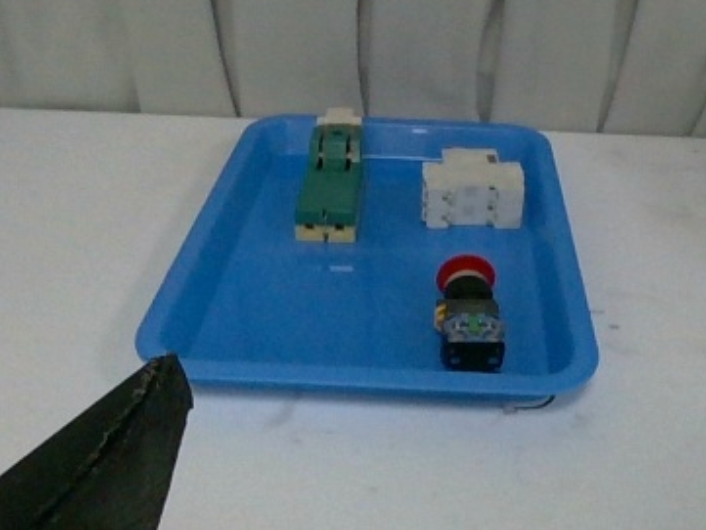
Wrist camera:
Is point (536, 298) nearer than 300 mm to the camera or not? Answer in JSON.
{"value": false}
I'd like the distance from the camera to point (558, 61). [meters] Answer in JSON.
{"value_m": 0.67}
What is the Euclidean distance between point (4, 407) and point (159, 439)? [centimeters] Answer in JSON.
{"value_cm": 41}
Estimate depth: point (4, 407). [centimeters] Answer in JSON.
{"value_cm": 46}
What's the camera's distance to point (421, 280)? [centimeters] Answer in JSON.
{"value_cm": 54}
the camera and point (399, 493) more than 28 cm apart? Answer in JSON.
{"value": true}
